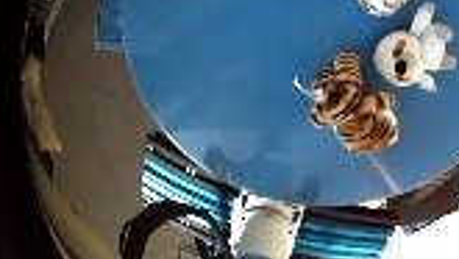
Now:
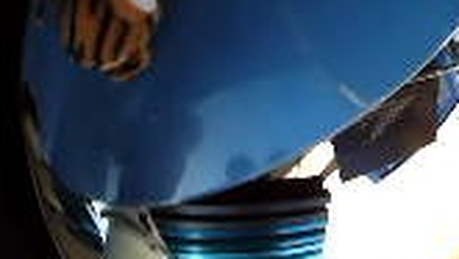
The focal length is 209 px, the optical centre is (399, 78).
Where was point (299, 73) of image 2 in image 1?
[411, 160]
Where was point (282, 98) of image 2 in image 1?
[404, 169]
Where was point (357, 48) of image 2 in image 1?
[432, 153]
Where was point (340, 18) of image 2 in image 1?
[429, 142]
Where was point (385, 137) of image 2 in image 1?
[422, 202]
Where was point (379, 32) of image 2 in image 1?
[441, 147]
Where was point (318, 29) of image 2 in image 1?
[421, 145]
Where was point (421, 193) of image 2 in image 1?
out of view
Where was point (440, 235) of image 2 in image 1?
out of view
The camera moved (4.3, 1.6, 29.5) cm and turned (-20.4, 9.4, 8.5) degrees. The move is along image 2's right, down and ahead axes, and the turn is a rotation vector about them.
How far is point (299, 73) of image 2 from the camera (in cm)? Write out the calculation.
In image 1: (411, 160)
Lens distortion: too large to triangulate
Depth ≈ 14.9 cm
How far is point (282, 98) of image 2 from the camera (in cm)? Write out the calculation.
In image 1: (404, 169)
Lens distortion: too large to triangulate
Depth ≈ 14.6 cm
